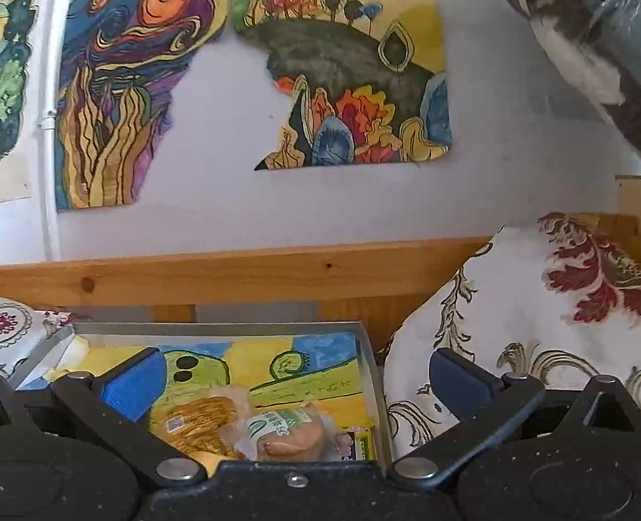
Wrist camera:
Q: How far is point (584, 418) located from point (68, 388), in cm? No need to be exact. Tell me briefly.
A: About 11 cm apart.
Q: Need the farther of point (362, 357) and point (109, 182) from the camera. Tell me briefly.
A: Point (109, 182) is deeper.
Q: distance from point (483, 304) to point (429, 132), in cm? No need to be exact. Tell me briefly.
A: roughly 25 cm
Q: Range to point (142, 129), in cm? No need to be exact. Tell me briefly.
A: Depth: 46 cm.
Q: From the camera's viewpoint, is point (429, 132) closer in than point (584, 418)?
A: No.
Q: How far from the camera would you say point (68, 388) is, in cm? No need to be exact. Tell me briefly.
A: Its depth is about 8 cm.
Q: Tell me the distance between point (142, 129) and point (362, 357). Report lengths in cm. No need to be exact. Tell me briefly.
A: About 38 cm apart.
